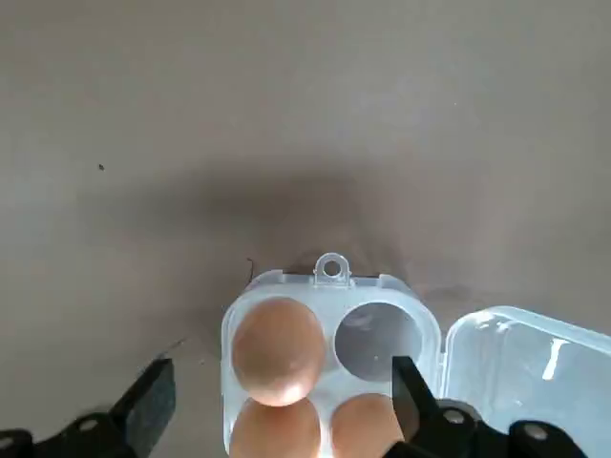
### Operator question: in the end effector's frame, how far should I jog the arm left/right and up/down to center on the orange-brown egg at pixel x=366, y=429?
right by 35mm; down by 36mm

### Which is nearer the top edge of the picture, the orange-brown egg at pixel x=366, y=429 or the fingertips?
the fingertips

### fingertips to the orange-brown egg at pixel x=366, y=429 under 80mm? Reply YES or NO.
YES

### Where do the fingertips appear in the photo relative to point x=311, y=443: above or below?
above

